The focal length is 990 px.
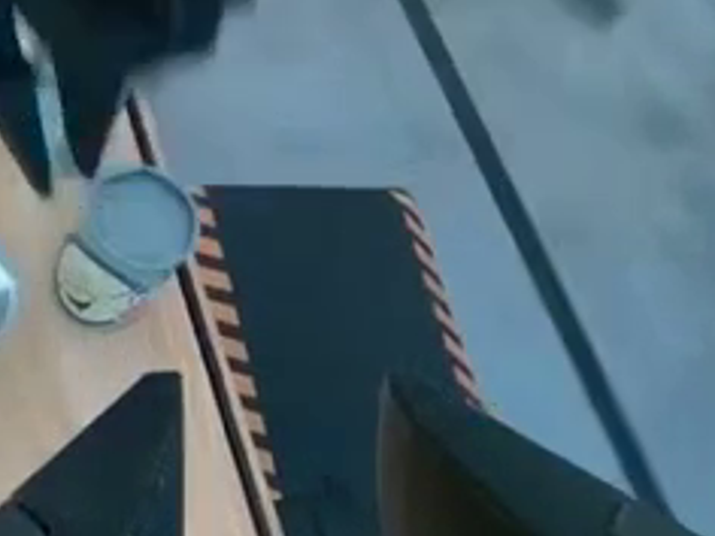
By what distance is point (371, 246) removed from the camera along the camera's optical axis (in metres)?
1.901

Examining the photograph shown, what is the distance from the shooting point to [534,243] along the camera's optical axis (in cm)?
218.5

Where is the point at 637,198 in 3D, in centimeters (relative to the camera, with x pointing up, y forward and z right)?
(16.2, 243.2, 63.1)

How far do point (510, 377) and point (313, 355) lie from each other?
1.452 ft

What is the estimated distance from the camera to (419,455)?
0.303ft

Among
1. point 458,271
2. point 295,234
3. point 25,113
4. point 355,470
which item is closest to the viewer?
point 25,113

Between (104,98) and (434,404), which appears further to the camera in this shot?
(104,98)

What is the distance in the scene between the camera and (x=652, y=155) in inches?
100.16

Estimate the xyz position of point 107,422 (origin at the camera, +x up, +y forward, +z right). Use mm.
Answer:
(-15, 90, -24)

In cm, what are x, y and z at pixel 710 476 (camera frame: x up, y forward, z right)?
(-41.7, 211.5, 68.6)

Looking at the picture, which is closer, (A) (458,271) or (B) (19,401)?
(B) (19,401)

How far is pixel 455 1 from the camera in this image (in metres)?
2.464

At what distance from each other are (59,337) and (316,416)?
1142mm

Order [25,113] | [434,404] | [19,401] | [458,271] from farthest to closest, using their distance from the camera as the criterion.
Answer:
[458,271], [19,401], [25,113], [434,404]

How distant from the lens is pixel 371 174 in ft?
6.695

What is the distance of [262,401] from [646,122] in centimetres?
142.4

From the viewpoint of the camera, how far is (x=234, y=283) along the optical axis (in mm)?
1706

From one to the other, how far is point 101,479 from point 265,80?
6.550ft

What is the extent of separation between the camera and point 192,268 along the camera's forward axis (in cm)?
63.3

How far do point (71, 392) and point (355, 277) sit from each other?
1323mm

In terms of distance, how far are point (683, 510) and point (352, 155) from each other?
93.8 cm

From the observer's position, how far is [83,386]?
21.35 inches

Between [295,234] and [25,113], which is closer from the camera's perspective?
[25,113]
